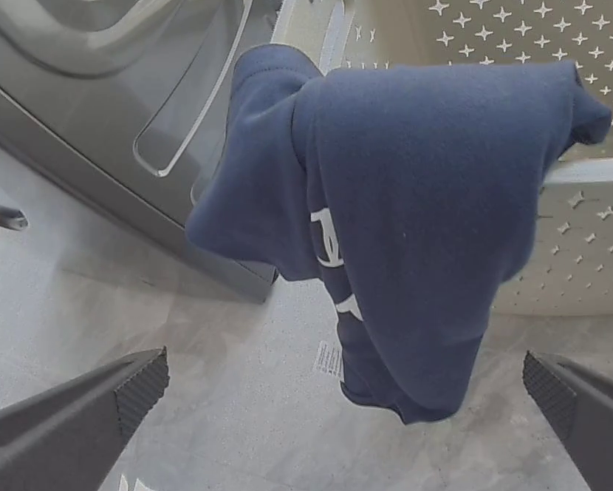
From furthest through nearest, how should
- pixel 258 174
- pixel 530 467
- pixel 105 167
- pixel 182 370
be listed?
pixel 182 370
pixel 530 467
pixel 105 167
pixel 258 174

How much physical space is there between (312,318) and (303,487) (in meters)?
0.204

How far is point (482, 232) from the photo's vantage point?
0.120 m

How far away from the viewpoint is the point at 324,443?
0.432m

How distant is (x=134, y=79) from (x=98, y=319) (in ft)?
1.685

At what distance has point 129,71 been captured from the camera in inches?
11.25

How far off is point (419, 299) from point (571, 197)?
8.2cm

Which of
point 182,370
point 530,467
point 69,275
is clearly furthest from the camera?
point 69,275

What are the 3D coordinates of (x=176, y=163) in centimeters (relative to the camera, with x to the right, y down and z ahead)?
(-12.4, -7.4, 34.9)

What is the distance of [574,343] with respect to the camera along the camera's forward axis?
13.91 inches

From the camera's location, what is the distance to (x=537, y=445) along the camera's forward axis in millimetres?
337

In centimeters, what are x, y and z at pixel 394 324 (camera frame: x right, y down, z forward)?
(4.1, 3.8, 18.1)

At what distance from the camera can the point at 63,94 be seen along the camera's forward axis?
0.237m

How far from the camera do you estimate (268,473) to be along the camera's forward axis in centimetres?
44.3

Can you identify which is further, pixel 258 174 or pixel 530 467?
pixel 530 467

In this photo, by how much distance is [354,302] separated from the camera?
19.0cm

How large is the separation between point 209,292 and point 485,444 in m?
0.371

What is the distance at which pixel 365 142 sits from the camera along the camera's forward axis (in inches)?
4.63

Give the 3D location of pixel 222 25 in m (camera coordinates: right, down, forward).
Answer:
(-0.100, -0.245, 0.384)

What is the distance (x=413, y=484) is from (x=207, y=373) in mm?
298

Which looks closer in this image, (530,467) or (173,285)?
(530,467)

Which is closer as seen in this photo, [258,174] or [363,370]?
[258,174]

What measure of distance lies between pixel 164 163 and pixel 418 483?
16.10 inches
